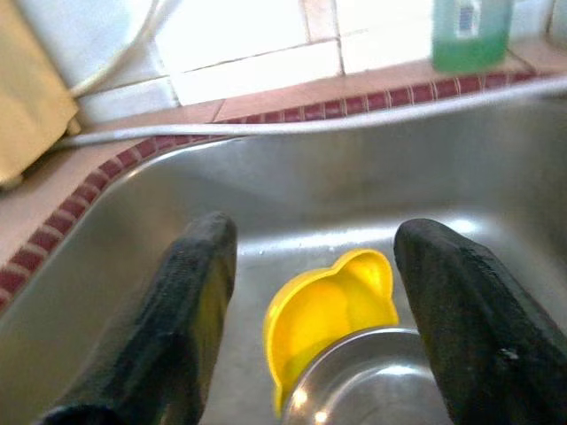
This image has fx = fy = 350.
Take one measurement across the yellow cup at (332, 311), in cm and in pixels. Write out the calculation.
Real size ≈ 11.6 cm
Edges: (268, 362), (390, 265)
Apparent size = √((390 - 268)² + (362 - 265)²) = 156 px
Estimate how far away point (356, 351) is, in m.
0.265
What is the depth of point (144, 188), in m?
0.340
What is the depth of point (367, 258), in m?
0.273
